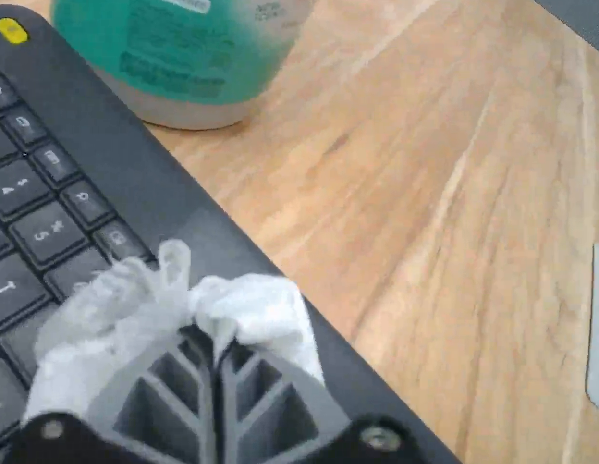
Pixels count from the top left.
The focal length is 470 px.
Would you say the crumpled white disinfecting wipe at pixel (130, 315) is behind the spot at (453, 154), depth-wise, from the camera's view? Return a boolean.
False
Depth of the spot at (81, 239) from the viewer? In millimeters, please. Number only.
120
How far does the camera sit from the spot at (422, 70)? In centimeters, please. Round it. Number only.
32
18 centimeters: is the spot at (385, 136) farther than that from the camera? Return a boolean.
True
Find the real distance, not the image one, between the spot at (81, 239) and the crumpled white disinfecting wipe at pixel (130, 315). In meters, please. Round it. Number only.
0.03
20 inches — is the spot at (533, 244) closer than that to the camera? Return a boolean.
True
